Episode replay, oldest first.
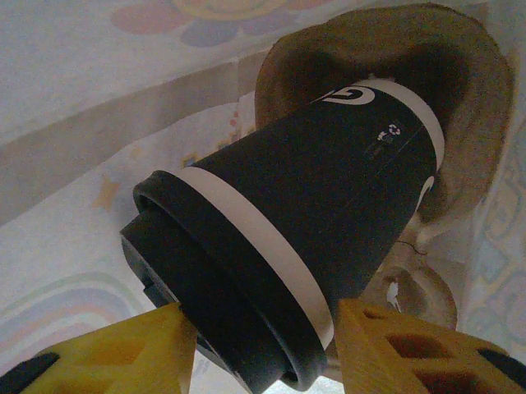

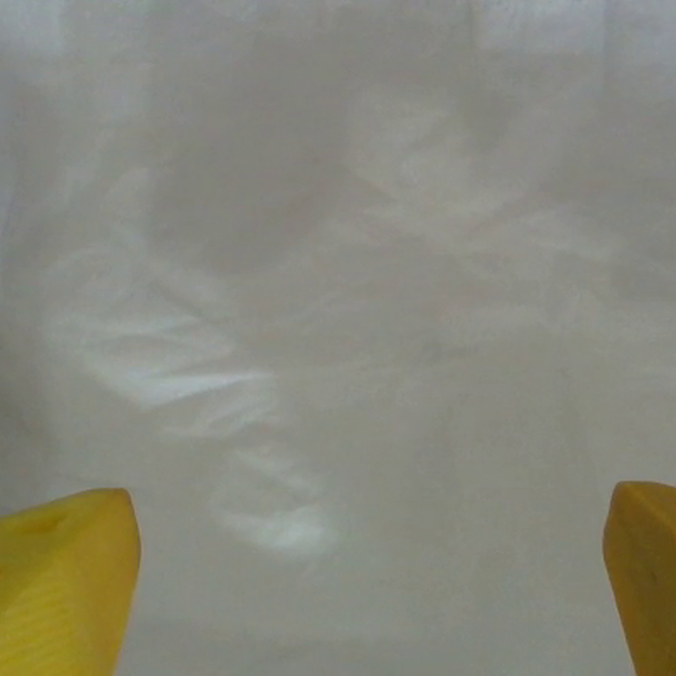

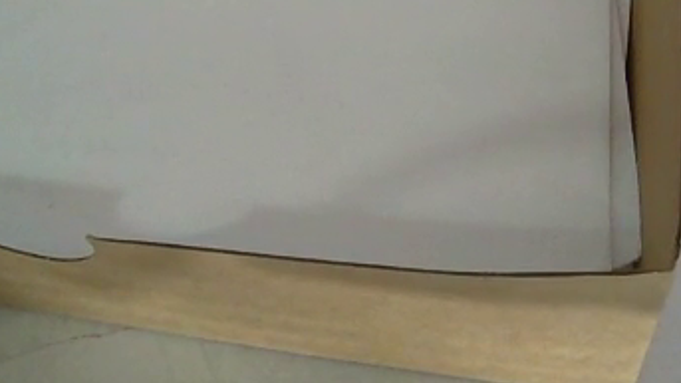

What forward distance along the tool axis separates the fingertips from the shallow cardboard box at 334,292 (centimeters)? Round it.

3 cm in the pointing direction.

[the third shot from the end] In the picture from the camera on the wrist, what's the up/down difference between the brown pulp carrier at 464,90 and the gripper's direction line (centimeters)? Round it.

5 cm up.

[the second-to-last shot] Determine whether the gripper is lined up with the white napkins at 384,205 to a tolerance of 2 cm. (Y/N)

N

